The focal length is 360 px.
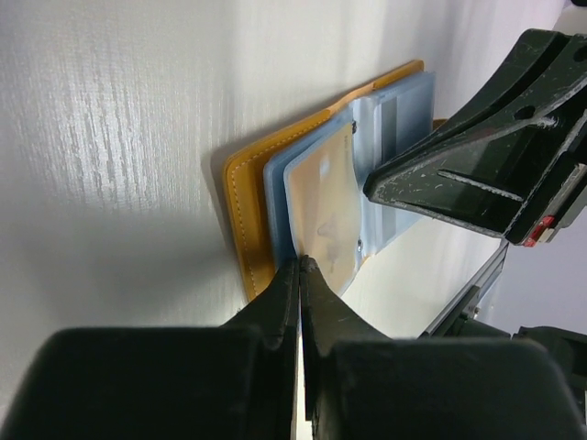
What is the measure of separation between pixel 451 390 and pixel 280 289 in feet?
0.255

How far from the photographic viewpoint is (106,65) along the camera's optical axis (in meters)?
0.088

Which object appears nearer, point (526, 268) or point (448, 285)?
point (448, 285)

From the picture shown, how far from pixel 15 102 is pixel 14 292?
45mm

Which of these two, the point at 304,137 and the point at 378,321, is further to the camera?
the point at 378,321

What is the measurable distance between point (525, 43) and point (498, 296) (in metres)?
0.663

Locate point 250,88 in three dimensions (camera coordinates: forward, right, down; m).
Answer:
(0.124, -0.016, -0.046)

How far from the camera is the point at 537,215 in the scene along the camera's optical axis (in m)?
0.183

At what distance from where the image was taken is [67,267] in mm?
94

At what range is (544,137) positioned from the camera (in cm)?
17.7

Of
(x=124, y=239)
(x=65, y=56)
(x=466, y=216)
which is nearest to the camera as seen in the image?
(x=65, y=56)

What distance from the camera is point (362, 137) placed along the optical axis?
0.576 ft

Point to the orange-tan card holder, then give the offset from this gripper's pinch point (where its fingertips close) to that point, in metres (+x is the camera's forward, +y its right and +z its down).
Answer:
(246, 207), offset (-0.017, -0.020, -0.024)

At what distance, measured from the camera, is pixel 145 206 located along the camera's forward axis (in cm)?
10.6

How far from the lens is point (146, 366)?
0.032 m

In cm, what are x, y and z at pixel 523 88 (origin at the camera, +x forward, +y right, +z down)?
(18.0, 11.4, -6.7)

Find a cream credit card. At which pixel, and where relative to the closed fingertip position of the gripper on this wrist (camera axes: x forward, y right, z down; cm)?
[322,207], offset (0.7, 1.0, -2.5)

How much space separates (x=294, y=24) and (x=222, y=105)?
4.4 centimetres

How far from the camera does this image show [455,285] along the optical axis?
445 mm
